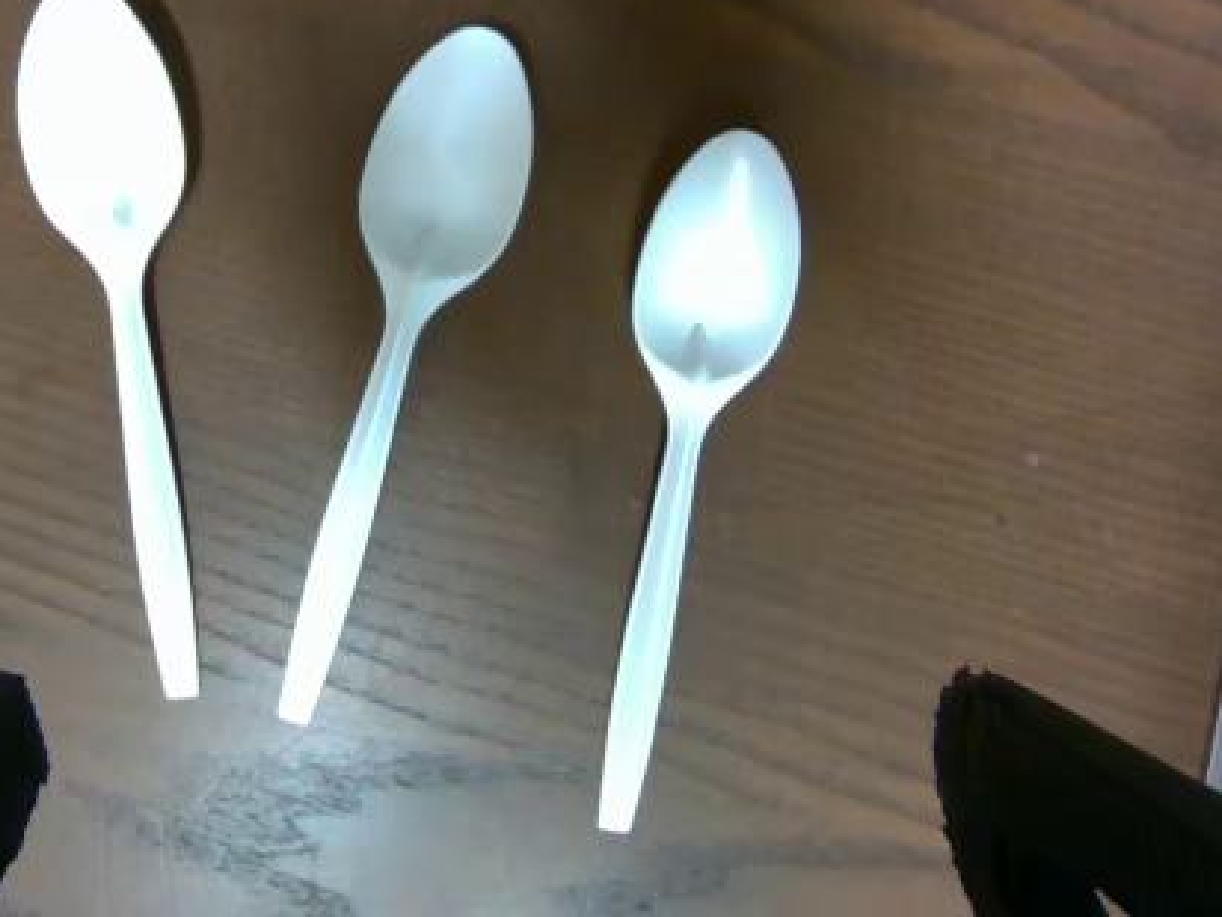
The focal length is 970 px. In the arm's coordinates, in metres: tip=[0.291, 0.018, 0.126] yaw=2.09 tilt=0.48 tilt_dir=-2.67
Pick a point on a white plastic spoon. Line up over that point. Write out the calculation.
White plastic spoon: at (102, 132)
Going straight down, the gripper lands at: (455, 535)
Gap right in the image ≈ -0.083 m
Gap up in the image ≈ 0.094 m
Image right, in the arm's axes = (cos(yaw), sin(yaw)) = (cos(2.09), sin(2.09)) = (-0.496, 0.868)
Image up, in the arm's axes = (-sin(yaw), cos(yaw)) = (-0.868, -0.496)
Move = gap right · image right + gap up · image up = -0.083 · (-0.496, 0.868) + 0.094 · (-0.868, -0.496) = (-0.040, -0.119) m
Goal = tip + move = (0.291, 0.018) + (-0.040, -0.119) = (0.251, -0.101) m
Length of the move = √((-0.040)² + (-0.119)²) = 0.126 m
Lined up to begin with (within 0.02 m)? 0.126 ≥ 0.02, so no
